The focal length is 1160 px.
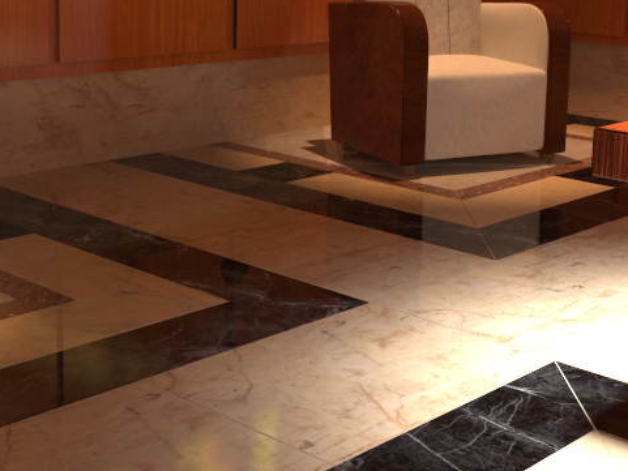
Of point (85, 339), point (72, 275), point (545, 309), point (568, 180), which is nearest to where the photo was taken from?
point (85, 339)

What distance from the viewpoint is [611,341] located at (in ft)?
8.16

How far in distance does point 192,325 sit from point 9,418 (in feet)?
1.79

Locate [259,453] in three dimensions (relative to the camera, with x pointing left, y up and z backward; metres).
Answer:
(0.09, -0.35, -1.96)

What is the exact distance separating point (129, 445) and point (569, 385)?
0.84m

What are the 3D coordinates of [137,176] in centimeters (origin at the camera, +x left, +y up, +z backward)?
(59, 20, -394)

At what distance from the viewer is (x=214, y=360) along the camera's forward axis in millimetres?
2350

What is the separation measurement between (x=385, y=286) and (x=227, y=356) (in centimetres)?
59

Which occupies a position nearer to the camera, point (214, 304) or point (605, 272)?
point (214, 304)

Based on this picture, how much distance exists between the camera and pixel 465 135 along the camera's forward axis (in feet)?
13.4

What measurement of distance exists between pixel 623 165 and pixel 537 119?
234cm

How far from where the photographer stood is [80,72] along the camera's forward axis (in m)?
4.01

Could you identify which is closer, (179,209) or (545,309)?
(545,309)

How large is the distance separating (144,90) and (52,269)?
4.79ft

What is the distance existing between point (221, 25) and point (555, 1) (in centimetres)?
280

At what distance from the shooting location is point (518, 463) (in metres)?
1.93

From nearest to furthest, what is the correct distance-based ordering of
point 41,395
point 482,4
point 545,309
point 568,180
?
point 41,395 → point 545,309 → point 568,180 → point 482,4

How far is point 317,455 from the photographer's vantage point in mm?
1952

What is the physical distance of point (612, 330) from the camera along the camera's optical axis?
255 centimetres

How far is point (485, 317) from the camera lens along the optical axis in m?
2.62

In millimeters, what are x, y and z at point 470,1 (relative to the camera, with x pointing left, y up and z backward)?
(-615, 915, -4456)

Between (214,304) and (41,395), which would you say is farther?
(214,304)

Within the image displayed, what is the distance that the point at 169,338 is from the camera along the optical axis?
97.0 inches
